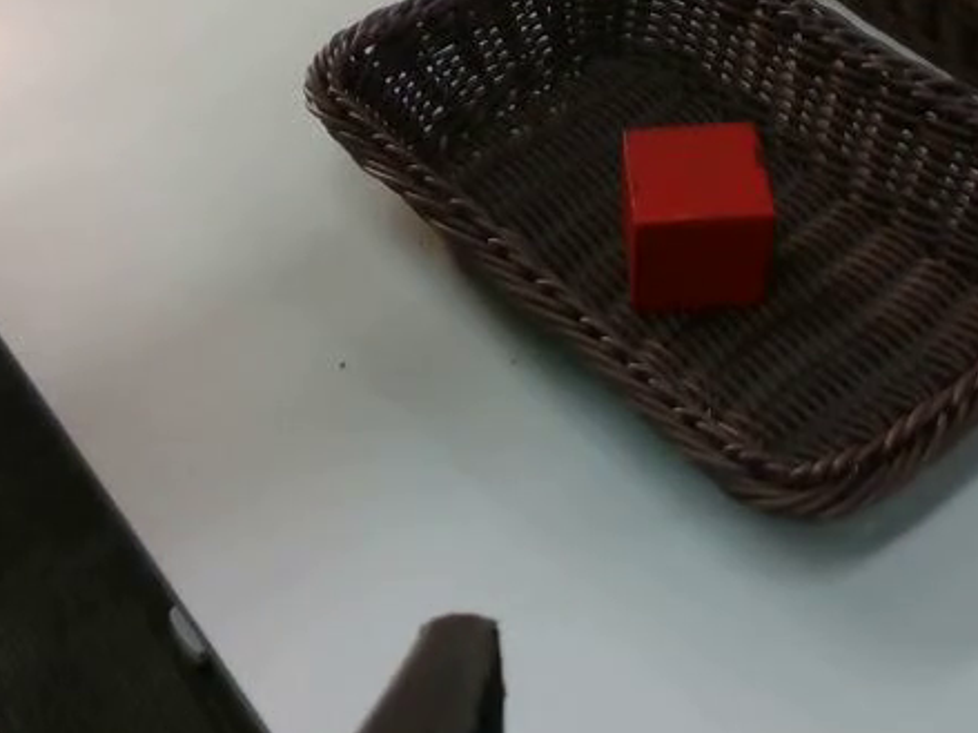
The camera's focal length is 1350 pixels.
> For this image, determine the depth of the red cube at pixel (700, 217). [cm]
47.8
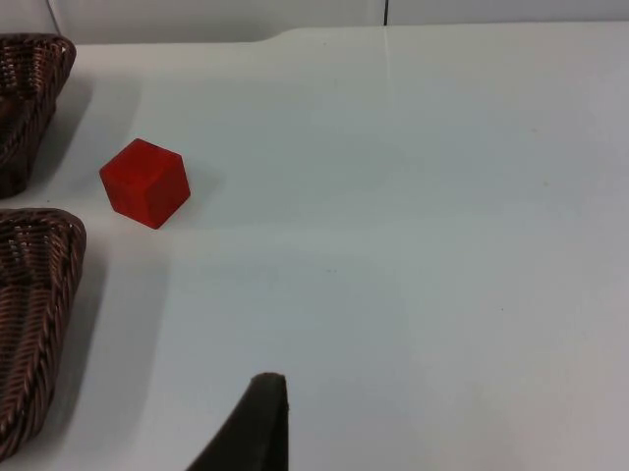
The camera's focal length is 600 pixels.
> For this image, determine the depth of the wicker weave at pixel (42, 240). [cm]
45.2
